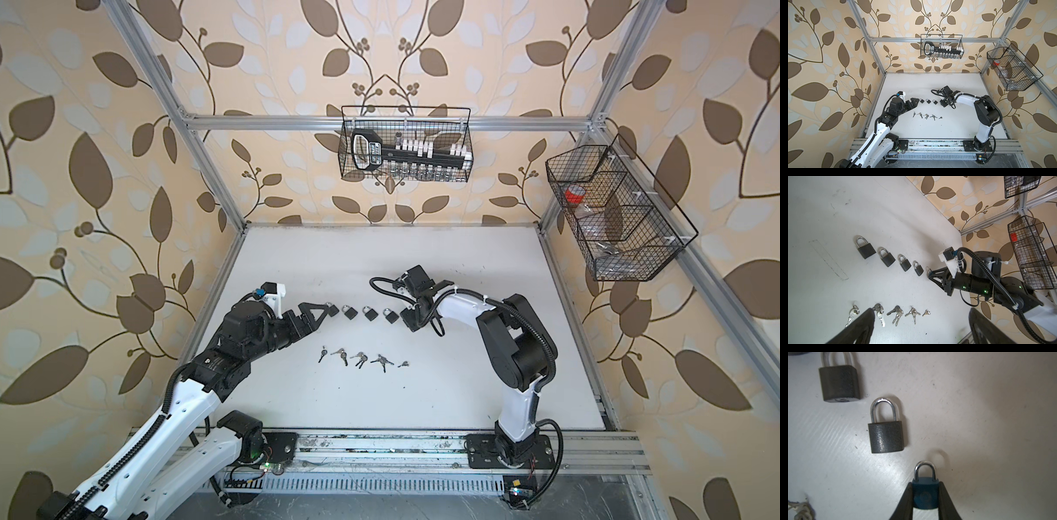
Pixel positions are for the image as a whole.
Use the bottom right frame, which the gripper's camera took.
(1) Distance of the smallest padlock at (925, 494) from the lens (meters)?
Solution: Around 0.080 m
(2) How far does the camera sit from the surface at (958, 411) (meters)?
Solution: Around 0.099 m
(3) closest to cam between the surface at (1029, 491) and the surface at (948, 508)?
Solution: The surface at (948, 508)
(4) distance from camera to the surface at (866, 430) (meters)?
Solution: Around 0.101 m
(5) Report the depth value at the surface at (1030, 384). (in meters)
Solution: Around 0.097 m
(6) Using depth, how far is the surface at (866, 430) from the smallest padlock at (925, 494) (meters)?
Solution: Around 0.084 m
(7) I want to know how far the surface at (928, 375) is from the camera. (in meters)
Solution: Around 0.095 m
